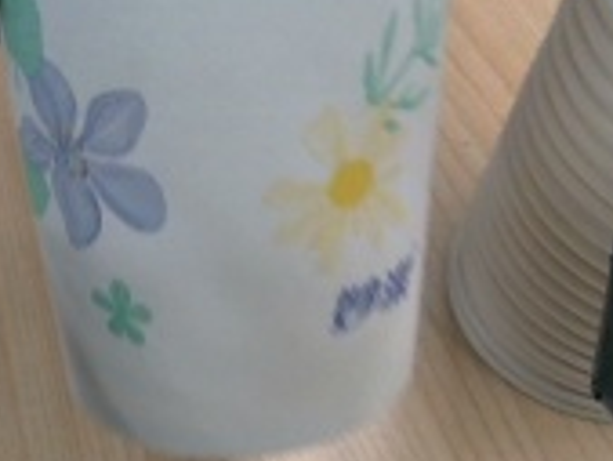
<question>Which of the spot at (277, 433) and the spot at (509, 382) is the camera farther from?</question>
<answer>spot at (509, 382)</answer>
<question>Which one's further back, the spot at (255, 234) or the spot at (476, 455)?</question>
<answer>spot at (476, 455)</answer>
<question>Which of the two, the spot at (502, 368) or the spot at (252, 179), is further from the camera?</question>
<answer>spot at (502, 368)</answer>
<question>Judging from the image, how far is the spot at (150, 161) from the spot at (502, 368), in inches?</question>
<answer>5.5</answer>
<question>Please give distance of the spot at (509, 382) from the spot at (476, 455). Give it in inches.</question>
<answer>0.9</answer>
